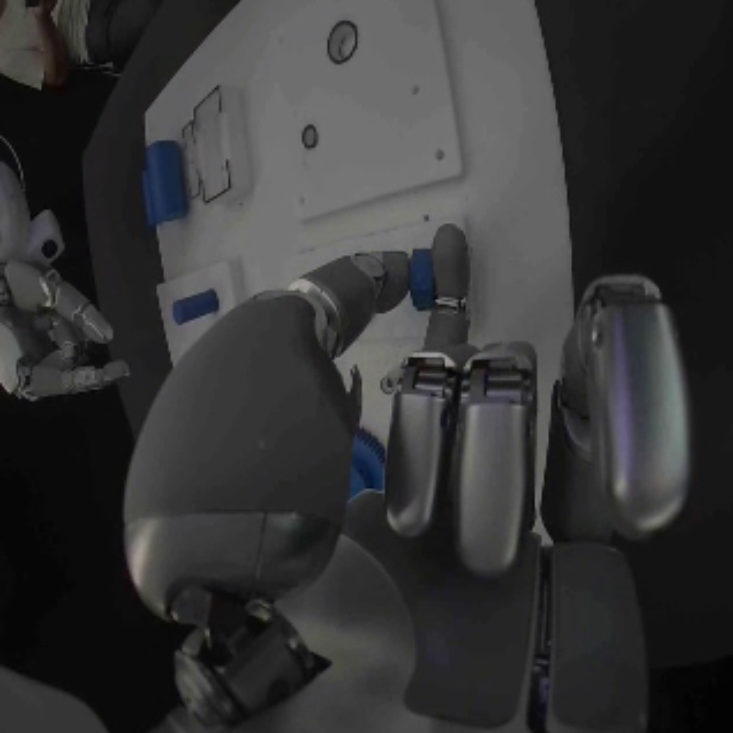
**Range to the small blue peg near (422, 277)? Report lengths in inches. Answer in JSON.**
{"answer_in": 5.2}

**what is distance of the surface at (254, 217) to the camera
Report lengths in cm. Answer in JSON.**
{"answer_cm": 22.0}

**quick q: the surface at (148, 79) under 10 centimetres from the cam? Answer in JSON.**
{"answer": false}

